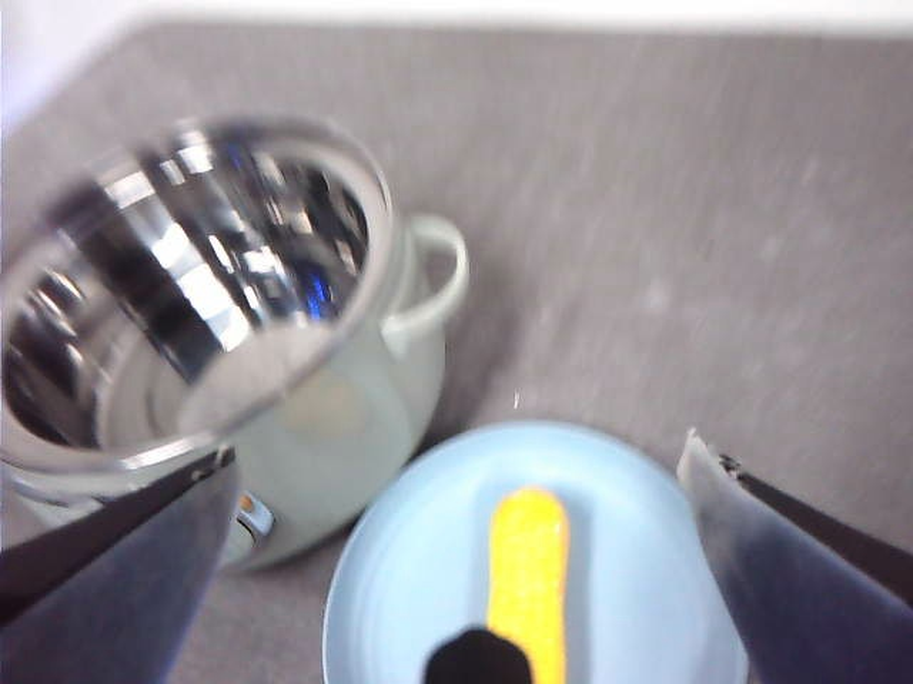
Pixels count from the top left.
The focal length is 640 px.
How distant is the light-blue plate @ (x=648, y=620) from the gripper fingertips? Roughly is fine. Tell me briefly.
Around 23 cm, I'd say.
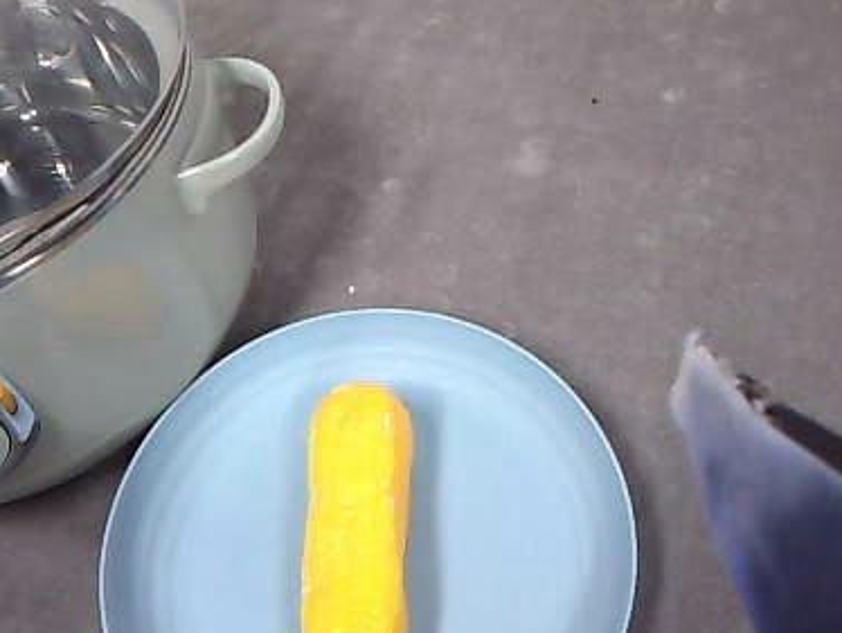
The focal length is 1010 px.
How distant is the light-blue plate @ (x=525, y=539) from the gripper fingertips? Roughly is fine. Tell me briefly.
Around 28 cm, I'd say.
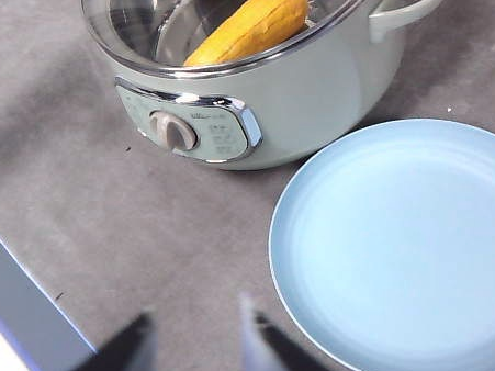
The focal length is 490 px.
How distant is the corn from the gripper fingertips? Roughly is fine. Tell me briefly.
Around 33 cm, I'd say.
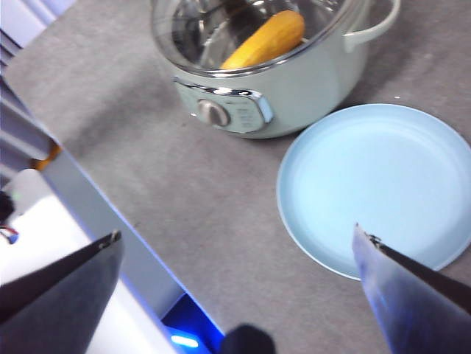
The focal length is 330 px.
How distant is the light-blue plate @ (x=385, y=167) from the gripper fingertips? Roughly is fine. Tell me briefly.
Around 29 cm, I'd say.
